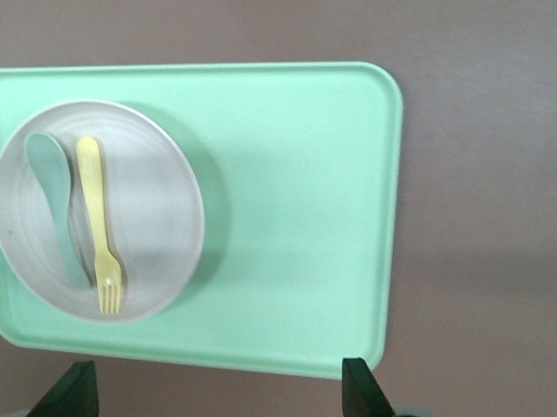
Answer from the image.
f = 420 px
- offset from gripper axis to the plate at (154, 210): left by 69 mm / up by 39 mm
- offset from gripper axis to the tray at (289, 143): right by 47 mm / up by 97 mm
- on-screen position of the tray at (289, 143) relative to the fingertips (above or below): above
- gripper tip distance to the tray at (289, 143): 219 mm
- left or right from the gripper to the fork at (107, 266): left
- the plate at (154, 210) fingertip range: 227 mm
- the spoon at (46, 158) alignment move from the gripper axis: left by 161 mm / up by 85 mm
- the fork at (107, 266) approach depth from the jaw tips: 219 mm
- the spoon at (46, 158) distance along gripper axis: 209 mm
